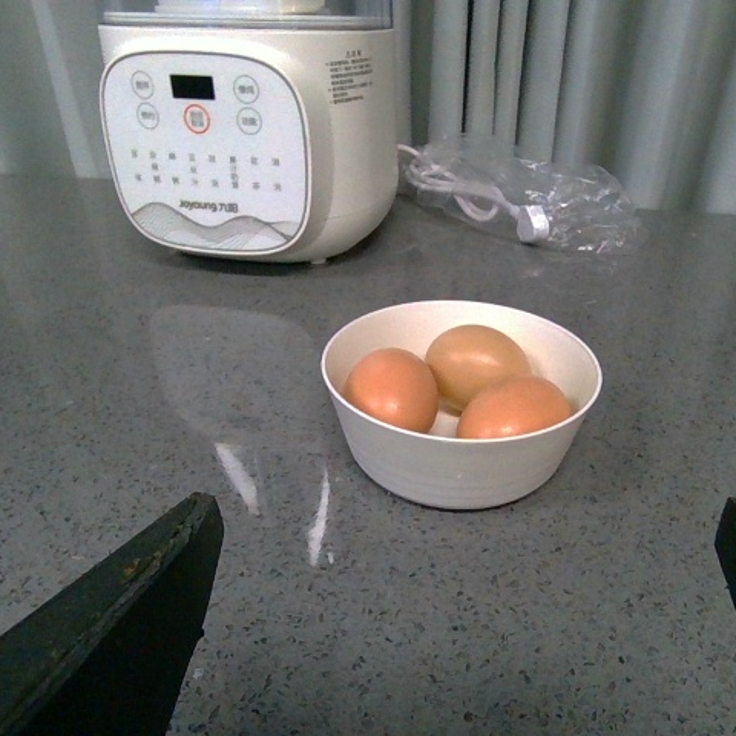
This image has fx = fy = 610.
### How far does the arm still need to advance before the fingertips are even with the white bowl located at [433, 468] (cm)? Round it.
10 cm.

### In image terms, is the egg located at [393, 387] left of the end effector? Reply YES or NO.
YES.

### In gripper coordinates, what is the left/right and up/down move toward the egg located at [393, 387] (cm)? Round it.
2 cm left, then 6 cm down.

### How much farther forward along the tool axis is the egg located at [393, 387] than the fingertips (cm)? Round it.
15 cm.

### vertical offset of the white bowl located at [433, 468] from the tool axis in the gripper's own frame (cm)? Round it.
7 cm down.

